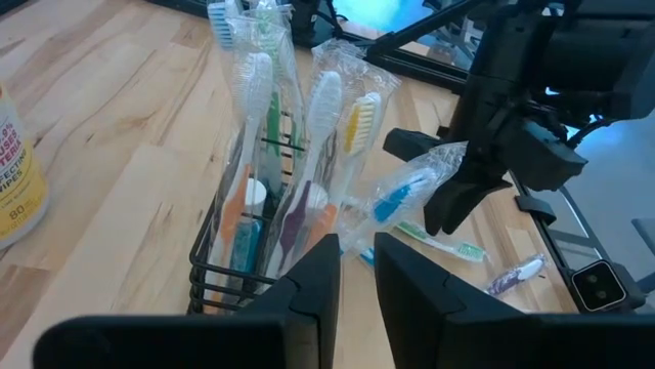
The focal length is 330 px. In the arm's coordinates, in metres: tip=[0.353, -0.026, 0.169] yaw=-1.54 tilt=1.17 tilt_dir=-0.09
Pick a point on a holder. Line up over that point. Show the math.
Holder: at (251, 281)
Where the gripper would land: below the picture
Gap right in the picture ≈ -0.032 m
Gap up in the picture ≈ 0.043 m
Picture right, in the arm's axes = (cos(yaw), sin(yaw)) = (cos(-1.54), sin(-1.54)) = (0.031, -1.000)
Picture up, in the arm's axes = (-sin(yaw), cos(yaw)) = (1.000, 0.031)
Move = gap right × picture right + gap up × picture up = -0.032 × (0.031, -1.000) + 0.043 × (1.000, 0.031) = (0.042, 0.033) m
New position = tip + move = (0.353, -0.026) + (0.042, 0.033) = (0.395, 0.007) m
Distance to move = √(0.042² + 0.033²) = 0.053 m
Lined up already (within 0.02 m)? 0.053 ≥ 0.02, so no
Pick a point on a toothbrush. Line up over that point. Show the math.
Toothbrush: at (323, 111)
Where the gripper would land: below the picture
Gap right in the picture ≈ -0.015 m
Gap up in the picture ≈ 0.068 m
Picture right, in the arm's axes = (cos(yaw), sin(yaw)) = (cos(-1.54), sin(-1.54)) = (0.031, -1.000)
Picture up, in the arm's axes = (-sin(yaw), cos(yaw)) = (1.000, 0.031)
Move = gap right × picture right + gap up × picture up = -0.015 × (0.031, -1.000) + 0.068 × (1.000, 0.031) = (0.068, 0.017) m
New position = tip + move = (0.353, -0.026) + (0.068, 0.017) = (0.421, -0.009) m
Distance to move = √(0.068² + 0.017²) = 0.070 m
Lined up already (within 0.02 m)? 0.070 ≥ 0.02, so no
